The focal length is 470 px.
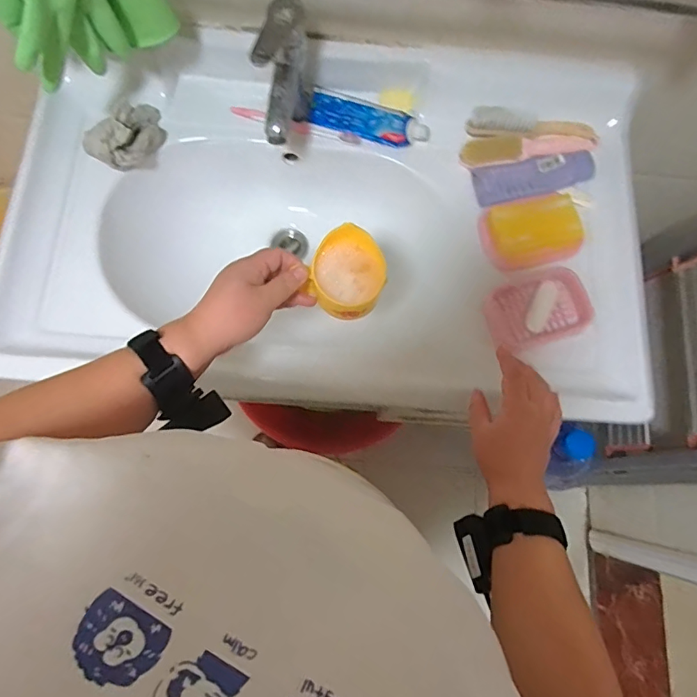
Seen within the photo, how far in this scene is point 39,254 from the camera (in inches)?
23.03

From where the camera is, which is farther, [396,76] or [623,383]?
[396,76]

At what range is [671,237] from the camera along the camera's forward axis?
94.8 cm

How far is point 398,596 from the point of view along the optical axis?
0.242m

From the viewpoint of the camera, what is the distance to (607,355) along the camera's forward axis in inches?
22.71

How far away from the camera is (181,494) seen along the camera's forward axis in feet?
0.785

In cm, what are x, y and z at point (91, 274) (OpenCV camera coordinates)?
(-33.4, -9.6, 61.5)

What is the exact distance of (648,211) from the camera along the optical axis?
3.161ft

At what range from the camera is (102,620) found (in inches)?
6.92

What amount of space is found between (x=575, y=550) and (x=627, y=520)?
0.789ft

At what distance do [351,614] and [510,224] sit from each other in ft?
1.745

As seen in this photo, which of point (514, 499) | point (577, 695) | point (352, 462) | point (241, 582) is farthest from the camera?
point (352, 462)

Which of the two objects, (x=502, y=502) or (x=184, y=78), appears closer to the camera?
(x=502, y=502)

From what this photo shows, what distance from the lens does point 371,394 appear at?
584mm

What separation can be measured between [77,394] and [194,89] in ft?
1.639

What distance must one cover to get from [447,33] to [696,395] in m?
0.715

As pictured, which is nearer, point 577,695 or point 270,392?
point 577,695

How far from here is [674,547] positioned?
3.164 feet

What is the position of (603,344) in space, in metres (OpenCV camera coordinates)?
(0.314, -0.005, 0.582)

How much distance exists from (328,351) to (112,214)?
34.6 centimetres

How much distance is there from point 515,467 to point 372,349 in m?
0.237

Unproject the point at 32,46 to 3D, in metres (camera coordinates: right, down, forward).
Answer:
(-0.304, -0.291, 0.456)

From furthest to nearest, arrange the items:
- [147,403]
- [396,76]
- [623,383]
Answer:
[396,76] > [623,383] > [147,403]
